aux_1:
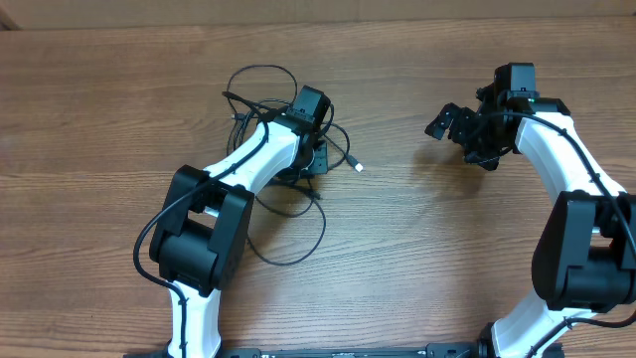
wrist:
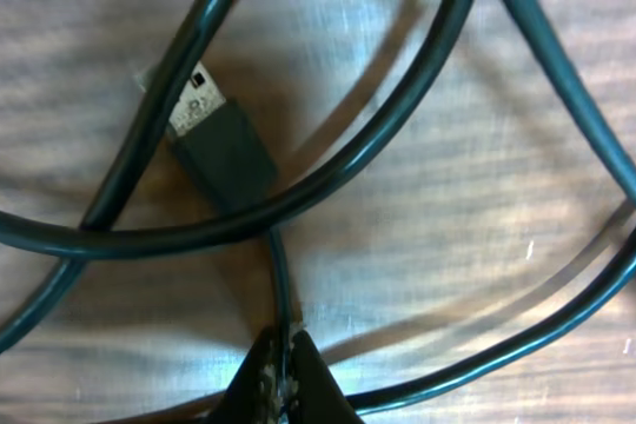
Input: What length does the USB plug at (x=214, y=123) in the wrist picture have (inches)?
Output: 1.0
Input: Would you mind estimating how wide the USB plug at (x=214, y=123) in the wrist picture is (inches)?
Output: 0.6
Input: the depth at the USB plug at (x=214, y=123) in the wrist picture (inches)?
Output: 2.9
